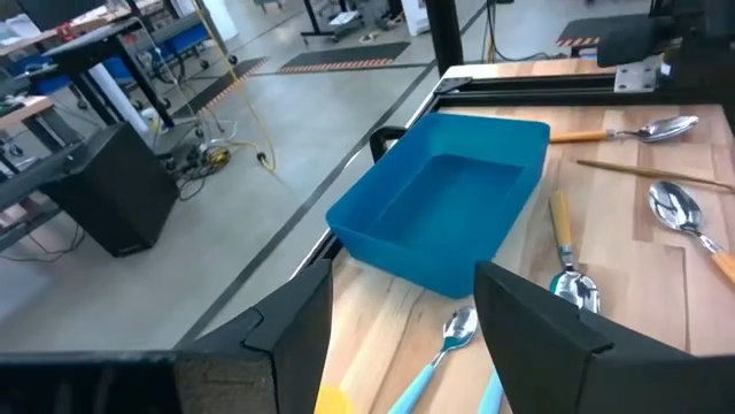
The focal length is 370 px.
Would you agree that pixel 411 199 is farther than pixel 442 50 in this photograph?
No

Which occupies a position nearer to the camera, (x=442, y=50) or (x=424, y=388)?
(x=424, y=388)

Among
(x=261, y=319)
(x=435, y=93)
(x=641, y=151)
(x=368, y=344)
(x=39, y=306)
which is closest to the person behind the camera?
(x=261, y=319)

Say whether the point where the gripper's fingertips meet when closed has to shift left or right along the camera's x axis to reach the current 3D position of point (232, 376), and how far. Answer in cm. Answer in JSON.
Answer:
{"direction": "left", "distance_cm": 2.7}

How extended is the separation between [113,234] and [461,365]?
2.342m

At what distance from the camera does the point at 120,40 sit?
2.808 metres

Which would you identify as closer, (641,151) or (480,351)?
(480,351)

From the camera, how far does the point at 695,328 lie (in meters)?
0.305

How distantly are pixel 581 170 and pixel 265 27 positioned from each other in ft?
19.568

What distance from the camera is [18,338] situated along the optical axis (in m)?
1.892

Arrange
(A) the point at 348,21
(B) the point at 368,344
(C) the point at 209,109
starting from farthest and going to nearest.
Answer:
(A) the point at 348,21
(C) the point at 209,109
(B) the point at 368,344

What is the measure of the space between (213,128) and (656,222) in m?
3.481

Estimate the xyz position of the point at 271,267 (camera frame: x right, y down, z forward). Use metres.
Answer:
(-0.479, 0.275, 1.795)

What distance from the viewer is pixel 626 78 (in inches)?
22.28

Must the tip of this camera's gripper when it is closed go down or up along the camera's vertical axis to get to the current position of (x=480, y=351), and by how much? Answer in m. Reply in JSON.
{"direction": "down", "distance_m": 0.110}

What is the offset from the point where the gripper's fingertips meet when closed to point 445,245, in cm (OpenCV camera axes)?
(7.9, 2.3, 33.7)

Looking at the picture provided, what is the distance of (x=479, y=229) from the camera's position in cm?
44.9

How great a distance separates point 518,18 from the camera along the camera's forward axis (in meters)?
3.218

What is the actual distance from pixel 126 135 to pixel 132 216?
0.528m

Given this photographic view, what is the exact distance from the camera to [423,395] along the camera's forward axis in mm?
325

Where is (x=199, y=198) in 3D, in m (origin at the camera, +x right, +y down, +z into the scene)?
(-1.160, -0.081, 2.505)

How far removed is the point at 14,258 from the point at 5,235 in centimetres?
35.3

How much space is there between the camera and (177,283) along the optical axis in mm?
1897

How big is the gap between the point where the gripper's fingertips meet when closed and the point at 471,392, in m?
0.258

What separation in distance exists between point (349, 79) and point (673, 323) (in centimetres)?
331.8

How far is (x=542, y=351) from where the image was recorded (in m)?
0.071

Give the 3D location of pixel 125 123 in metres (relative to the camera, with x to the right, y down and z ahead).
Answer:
(-1.504, -0.532, 2.261)
